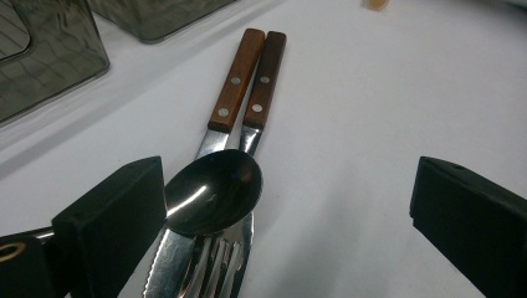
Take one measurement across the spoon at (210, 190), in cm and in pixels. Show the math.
Physical size ≈ 3.3 cm
Endpoints: (200, 158), (223, 229)
Size in pixels = √((223 - 200)² + (229 - 158)²) = 75 px
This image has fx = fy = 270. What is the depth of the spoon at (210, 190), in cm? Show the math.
Depth = focal length × physical size / size in pixels = 270 × 3.3 / 75 = 11.9 cm
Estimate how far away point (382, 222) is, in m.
0.137
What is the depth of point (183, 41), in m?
0.207
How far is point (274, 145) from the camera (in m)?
0.158
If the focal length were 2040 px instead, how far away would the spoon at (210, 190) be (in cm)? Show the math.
Depth = focal length × physical size / size in pixels = 2040 × 3.3 / 75 = 89.8 cm
